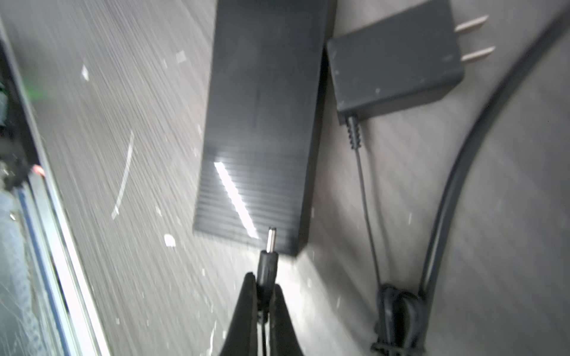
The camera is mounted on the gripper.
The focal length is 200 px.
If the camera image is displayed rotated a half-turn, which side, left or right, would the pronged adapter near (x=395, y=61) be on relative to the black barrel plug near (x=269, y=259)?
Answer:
Left.
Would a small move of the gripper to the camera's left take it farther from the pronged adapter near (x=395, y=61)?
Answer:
Yes.
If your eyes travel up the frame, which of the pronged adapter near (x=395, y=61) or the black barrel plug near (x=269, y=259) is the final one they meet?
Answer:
The pronged adapter.
